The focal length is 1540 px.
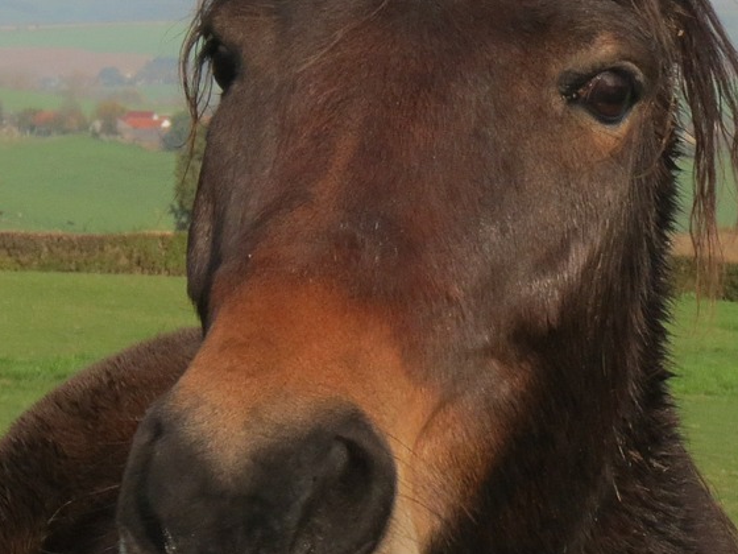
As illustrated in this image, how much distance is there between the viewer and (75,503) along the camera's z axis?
488 cm

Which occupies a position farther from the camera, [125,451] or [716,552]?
[125,451]

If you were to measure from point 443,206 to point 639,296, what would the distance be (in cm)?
78

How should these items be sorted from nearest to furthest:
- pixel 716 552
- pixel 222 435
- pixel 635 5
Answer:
pixel 222 435 < pixel 635 5 < pixel 716 552

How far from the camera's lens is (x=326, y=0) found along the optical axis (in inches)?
110

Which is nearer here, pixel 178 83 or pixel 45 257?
pixel 178 83

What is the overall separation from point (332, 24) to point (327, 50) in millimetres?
72

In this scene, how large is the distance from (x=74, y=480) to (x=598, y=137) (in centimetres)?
271

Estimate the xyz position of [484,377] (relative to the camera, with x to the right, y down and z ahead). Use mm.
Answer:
(193, 168, 2601)

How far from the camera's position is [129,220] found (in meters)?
79.6

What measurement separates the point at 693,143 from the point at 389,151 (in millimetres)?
1123

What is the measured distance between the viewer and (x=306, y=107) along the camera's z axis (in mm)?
2636

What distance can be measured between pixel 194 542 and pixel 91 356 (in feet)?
69.1

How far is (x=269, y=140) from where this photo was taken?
267cm

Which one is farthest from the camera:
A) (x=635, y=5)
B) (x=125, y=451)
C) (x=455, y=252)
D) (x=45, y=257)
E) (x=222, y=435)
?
(x=45, y=257)

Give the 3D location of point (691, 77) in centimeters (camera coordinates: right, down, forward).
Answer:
(71, -44, 338)

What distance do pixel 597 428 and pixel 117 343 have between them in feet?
72.3

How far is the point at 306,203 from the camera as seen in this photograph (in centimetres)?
247

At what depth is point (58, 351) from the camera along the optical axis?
2292 cm

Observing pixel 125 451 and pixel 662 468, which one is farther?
pixel 125 451

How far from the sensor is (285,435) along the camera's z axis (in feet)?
6.86

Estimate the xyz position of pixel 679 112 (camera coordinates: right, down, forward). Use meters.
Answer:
(0.67, -0.35, 3.30)

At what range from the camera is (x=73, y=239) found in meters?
38.6
